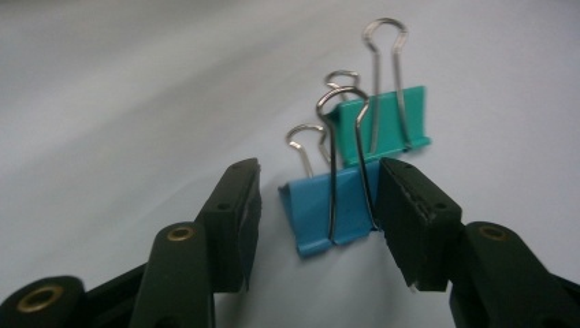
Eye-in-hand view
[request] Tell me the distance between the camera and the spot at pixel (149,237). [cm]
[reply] 10.6 centimetres.
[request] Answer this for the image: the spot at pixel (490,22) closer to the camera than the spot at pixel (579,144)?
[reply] No.
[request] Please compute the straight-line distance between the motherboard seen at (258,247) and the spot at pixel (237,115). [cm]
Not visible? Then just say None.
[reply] None
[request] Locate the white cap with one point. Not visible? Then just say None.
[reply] None
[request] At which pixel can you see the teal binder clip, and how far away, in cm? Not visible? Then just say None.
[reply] (382,126), 12.8 centimetres
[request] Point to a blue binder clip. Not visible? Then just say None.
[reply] (328,211)
